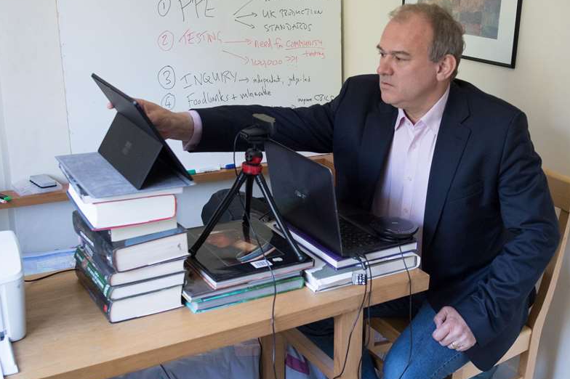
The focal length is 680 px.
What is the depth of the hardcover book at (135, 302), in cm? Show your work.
Opposite edges: (78, 278), (181, 294)
True size ≈ 21.6 cm
Size in the image = √((181 - 78)² + (294 - 278)²) = 104 px
Distance from the camera = focal length × true size / size in the image = 680 × 21.6 / 104 = 141.2 cm
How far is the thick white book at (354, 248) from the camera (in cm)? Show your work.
Opposite edges: (304, 249), (416, 234)
True size ≈ 26.6 cm
Size in the image = √((416 - 304)² + (249 - 234)²) = 113 px
Distance from the camera = focal length × true size / size in the image = 680 × 26.6 / 113 = 160.1 cm
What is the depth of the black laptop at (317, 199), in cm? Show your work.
Opposite edges: (265, 143), (414, 252)
True size ≈ 42.8 cm
Size in the image = √((414 - 265)² + (252 - 143)²) = 185 px
Distance from the camera = focal length × true size / size in the image = 680 × 42.8 / 185 = 157.3 cm
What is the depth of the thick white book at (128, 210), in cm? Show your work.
Opposite edges: (68, 197), (177, 208)
True size ≈ 21.3 cm
Size in the image = √((177 - 68)² + (208 - 197)²) = 110 px
Distance from the camera = focal length × true size / size in the image = 680 × 21.3 / 110 = 131.7 cm
